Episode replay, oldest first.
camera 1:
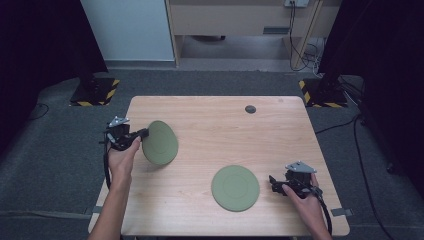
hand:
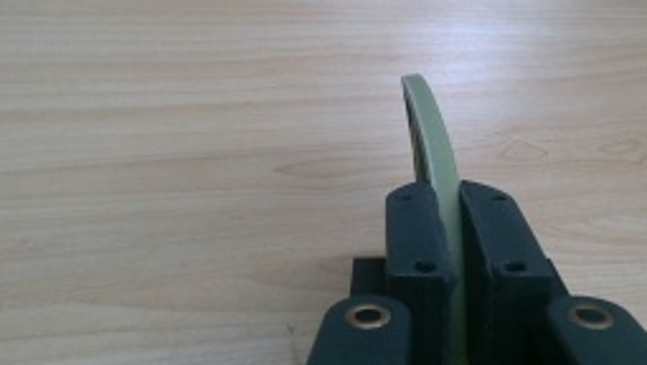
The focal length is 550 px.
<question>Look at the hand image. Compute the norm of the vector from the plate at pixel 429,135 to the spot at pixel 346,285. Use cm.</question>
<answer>The 3D distance between the plate at pixel 429,135 and the spot at pixel 346,285 comes to 12.2 centimetres.</answer>
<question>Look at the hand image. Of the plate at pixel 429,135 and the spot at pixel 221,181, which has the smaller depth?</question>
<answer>The nearer to the camera, of the plate at pixel 429,135 and the spot at pixel 221,181, is the plate at pixel 429,135.</answer>
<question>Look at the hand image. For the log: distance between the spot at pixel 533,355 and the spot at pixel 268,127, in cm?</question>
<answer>The spot at pixel 533,355 and the spot at pixel 268,127 are 22.3 centimetres apart.</answer>
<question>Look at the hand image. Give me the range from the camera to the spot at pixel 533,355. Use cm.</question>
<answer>The range from the camera to the spot at pixel 533,355 is 7.6 centimetres.</answer>
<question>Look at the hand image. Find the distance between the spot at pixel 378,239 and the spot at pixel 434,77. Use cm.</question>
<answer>Measured in 3D, the distance from the spot at pixel 378,239 to the spot at pixel 434,77 is 13.0 centimetres.</answer>
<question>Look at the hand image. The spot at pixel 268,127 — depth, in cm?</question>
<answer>The spot at pixel 268,127 sits 28.5 centimetres from the camera.</answer>
